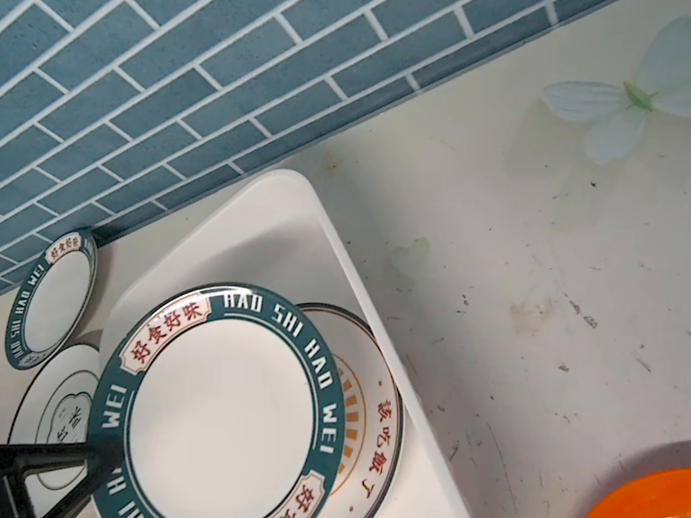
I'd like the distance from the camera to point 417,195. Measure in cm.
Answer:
47.1 centimeters
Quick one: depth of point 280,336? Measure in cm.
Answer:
37.3 centimeters
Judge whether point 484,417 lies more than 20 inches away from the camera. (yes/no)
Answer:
No
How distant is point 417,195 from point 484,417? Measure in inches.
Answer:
6.9 inches
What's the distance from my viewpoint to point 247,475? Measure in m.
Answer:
0.352 meters
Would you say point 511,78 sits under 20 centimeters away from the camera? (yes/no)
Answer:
No
